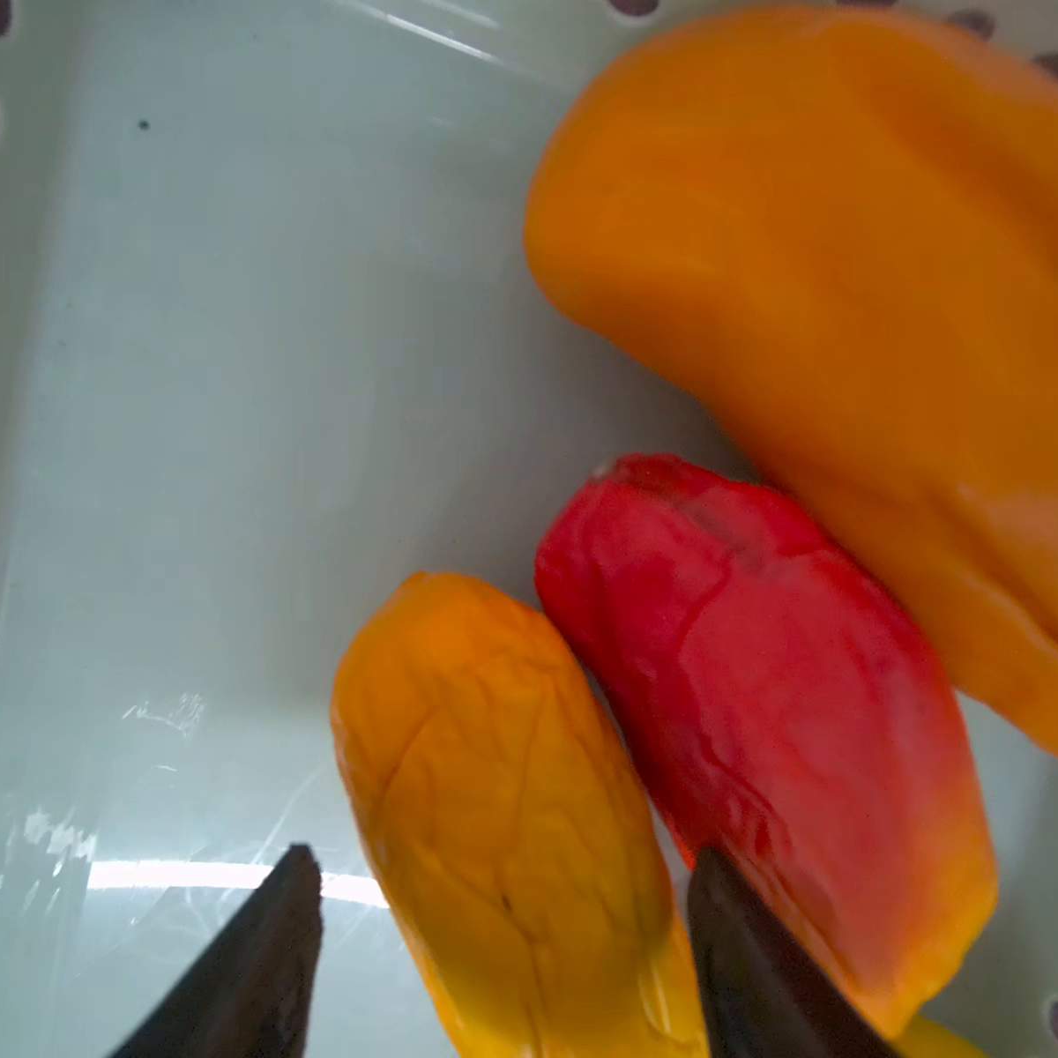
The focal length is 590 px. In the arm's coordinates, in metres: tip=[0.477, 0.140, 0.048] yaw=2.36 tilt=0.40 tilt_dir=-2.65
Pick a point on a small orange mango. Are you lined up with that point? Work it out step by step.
Small orange mango: pixel (496, 761)
Spot straight below the gripper: (502, 871)
Gap right in the picture ≈ -0.003 m
Gap up in the picture ≈ 0.023 m
Picture right, in the arm's axes = (cos(yaw), sin(yaw)) = (cos(2.36), sin(2.36)) = (-0.710, 0.704)
Picture up, in the arm's axes = (-sin(yaw), cos(yaw)) = (-0.704, -0.710)
Move = gap right × picture right + gap up × picture up = -0.003 × (-0.710, 0.704) + 0.023 × (-0.704, -0.710) = (-0.014, -0.018) m
Target = tip + move = (0.477, 0.140) + (-0.014, -0.018) = (0.463, 0.122) m
Length of the move = √((-0.014)² + (-0.018)²) = 0.023 m
Lined up (within 0.02 m)? 0.023 ≥ 0.02, so no
